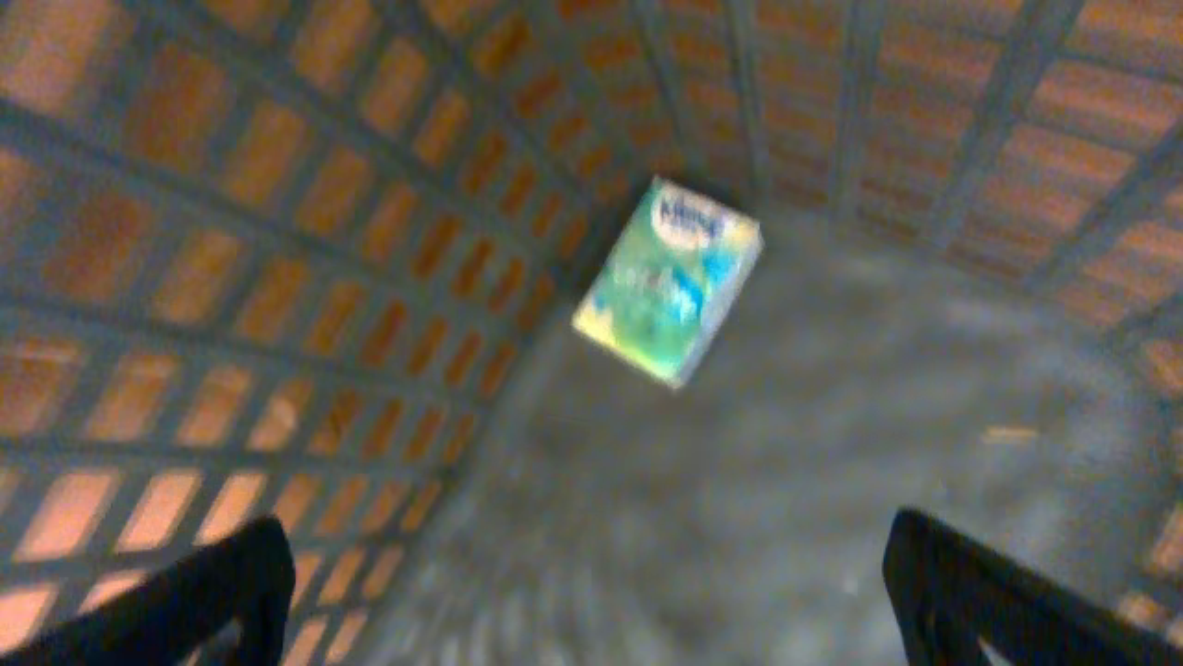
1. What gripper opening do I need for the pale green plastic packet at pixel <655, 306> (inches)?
2.3 in.
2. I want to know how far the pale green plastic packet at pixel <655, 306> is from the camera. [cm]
27.3 cm.
